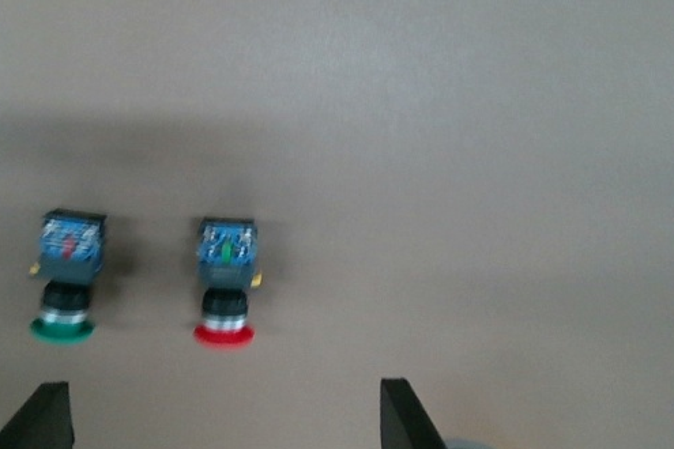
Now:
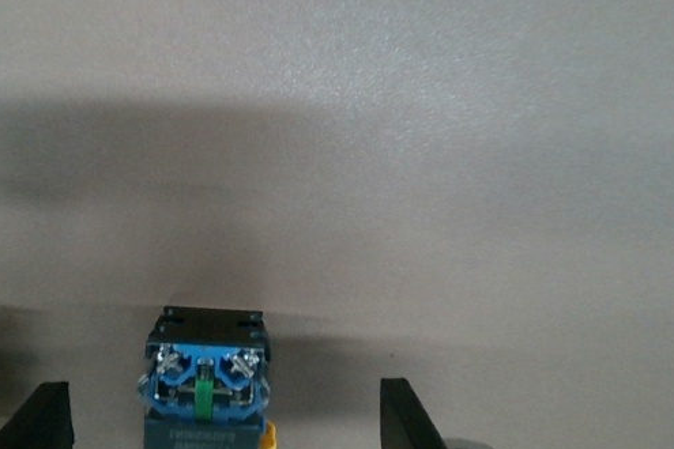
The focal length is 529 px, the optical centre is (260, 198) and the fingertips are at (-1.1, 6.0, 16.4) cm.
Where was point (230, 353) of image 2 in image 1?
[239, 232]
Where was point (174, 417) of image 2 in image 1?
[212, 262]
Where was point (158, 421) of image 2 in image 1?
[205, 264]
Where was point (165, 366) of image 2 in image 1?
[208, 238]
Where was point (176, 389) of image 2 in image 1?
[213, 249]
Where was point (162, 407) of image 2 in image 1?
[207, 257]
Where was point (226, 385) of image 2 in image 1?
[237, 247]
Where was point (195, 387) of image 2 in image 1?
[222, 247]
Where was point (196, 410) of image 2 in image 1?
[222, 259]
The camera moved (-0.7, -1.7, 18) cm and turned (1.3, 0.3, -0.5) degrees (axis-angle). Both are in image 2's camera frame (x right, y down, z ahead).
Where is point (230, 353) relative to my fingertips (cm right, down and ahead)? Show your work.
Same point in image 1: (239, 232)
Lens distortion: small
Corrected for the turn = (239, 232) rotated by (-1.3, -0.3, 0.5) degrees = (236, 244)
Parallax in y = 244 − 353 = -109 px
Pixels from centre = 244 − 198 = 46 px
Depth = (focal length × move down − pixels from centre × move ahead) ÷ parallax = (529 × (-1.7) − 46 × 18) ÷ (-109) = (-899.3 − 828) ÷ (-109) = -1727.3 ÷ (-109) = 15.8 cm
Right of the camera = (x − centre x) × depth ÷ focal length = (230 − 260) × 15.8 ÷ 529 = -0.9 cm
Down from the camera = (y − centre y) × depth ÷ focal length = (353 − 198) × 15.8 ÷ 529 = 4.6 cm
From the fingertips = (right, down, depth) − fingertips = (-0.9, 4.6, 15.8) − (-1.1, 6.0, 16.4) = (0.2, -1.4, -0.6) cm
Is that point where the fingertips would close? maybe
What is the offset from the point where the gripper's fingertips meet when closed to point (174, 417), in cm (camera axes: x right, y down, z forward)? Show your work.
Same point in image 1: (212, 262)
Lens distortion: small
Corrected for the turn = (212, 262) rotated by (-1.3, -0.3, 0.5) degrees = (208, 274)
Parallax in y = 274 − 417 = -143 px
Pixels from centre = 274 − 198 = 76 px
Depth = (focal length × move down − pixels from centre × move ahead) ÷ parallax = (529 × (-1.7) − 76 × 18) ÷ (-143) = (-899.3 − 1368) ÷ (-143) = -2267.3 ÷ (-143) = 15.9 cm
Right of the camera = (x − centre x) × depth ÷ focal length = (174 − 260) × 15.9 ÷ 529 = -2.6 cm
Down from the camera = (y − centre y) × depth ÷ focal length = (417 − 198) × 15.9 ÷ 529 = 6.6 cm
From the fingertips = (right, down, depth) − fingertips = (-2.6, 6.6, 15.9) − (-1.1, 6.0, 16.4) = (-1.5, 0.6, -0.5) cm
Is that point where the fingertips would close? yes
